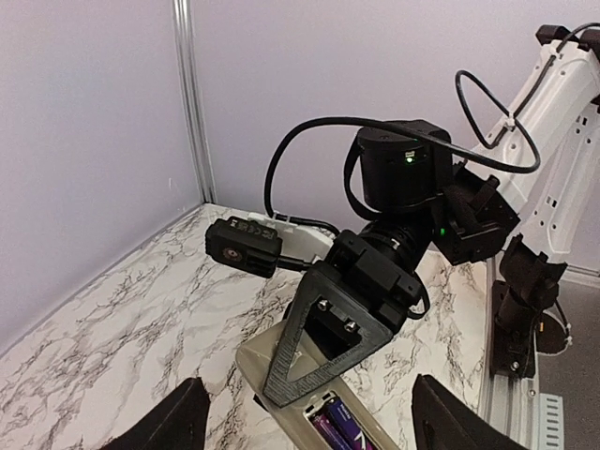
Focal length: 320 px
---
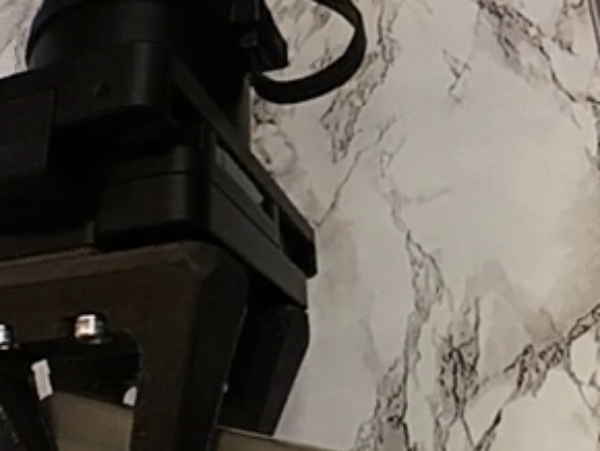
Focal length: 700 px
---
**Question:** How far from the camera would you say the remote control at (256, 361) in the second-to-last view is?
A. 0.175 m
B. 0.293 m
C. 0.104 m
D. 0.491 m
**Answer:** A

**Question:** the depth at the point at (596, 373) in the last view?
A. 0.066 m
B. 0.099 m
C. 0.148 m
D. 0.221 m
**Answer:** D

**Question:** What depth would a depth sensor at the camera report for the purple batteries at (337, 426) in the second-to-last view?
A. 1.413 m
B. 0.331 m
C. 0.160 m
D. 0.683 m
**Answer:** C

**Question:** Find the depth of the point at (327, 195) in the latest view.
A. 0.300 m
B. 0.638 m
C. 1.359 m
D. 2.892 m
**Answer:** A

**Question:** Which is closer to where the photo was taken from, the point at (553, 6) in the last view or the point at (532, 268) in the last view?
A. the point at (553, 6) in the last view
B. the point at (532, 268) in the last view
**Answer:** B

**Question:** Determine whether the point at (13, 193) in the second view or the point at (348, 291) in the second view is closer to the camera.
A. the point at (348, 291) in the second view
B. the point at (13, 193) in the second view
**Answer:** B

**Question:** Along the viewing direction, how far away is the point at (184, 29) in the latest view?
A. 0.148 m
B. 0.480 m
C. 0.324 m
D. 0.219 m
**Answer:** A

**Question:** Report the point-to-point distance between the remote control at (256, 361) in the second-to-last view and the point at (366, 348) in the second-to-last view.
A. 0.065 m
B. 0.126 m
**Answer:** A

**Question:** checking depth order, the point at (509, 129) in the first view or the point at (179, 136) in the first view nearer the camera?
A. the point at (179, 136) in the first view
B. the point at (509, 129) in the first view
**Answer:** B

